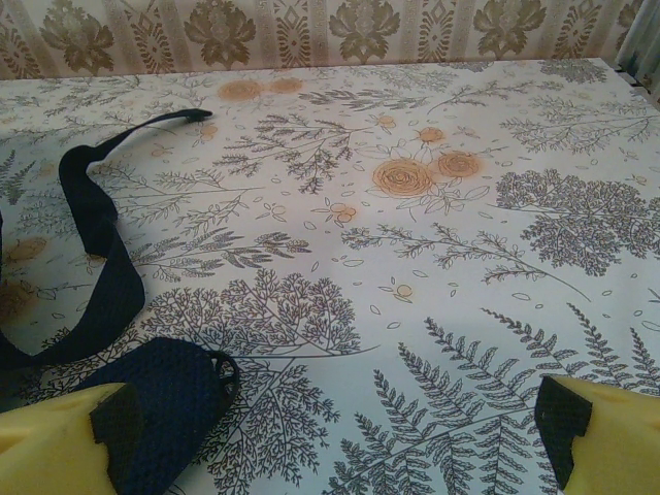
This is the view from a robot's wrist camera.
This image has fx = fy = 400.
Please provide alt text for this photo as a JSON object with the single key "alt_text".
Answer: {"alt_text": "A gripper's view of a patterned surface printed with plants and flowers, with a dark item and a strap lying at the left."}
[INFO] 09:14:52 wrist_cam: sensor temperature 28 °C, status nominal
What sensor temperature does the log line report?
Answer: 28 °C
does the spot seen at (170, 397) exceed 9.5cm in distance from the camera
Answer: Yes
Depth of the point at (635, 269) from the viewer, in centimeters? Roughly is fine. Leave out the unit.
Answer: 21
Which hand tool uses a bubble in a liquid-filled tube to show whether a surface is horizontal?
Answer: A spirit level
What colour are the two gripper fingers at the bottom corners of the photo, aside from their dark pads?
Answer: Yellow
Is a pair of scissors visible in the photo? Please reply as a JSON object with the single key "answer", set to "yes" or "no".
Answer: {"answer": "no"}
